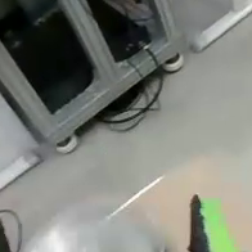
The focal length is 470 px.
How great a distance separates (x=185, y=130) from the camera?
4.979 feet

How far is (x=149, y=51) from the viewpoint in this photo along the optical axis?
1550 mm

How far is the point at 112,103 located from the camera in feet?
5.478

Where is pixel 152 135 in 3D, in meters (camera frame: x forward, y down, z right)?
(1.540, 0.032, 0.088)

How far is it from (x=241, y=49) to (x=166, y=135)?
0.436 metres

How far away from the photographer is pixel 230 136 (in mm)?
1451

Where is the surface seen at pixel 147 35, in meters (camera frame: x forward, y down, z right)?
(1.572, -0.308, 0.075)

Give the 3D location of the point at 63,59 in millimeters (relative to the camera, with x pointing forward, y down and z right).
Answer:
(1578, -227, -212)

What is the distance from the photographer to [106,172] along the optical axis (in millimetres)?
1507

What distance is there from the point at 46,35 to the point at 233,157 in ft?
2.595

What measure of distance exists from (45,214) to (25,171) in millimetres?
195

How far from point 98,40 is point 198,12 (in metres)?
0.613

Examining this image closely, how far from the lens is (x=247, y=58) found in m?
1.613

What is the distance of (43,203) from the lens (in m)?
1.502

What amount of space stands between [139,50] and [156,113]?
22.1 cm

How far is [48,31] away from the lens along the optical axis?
167.1cm

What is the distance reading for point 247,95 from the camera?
1524mm

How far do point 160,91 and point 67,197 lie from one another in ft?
1.608
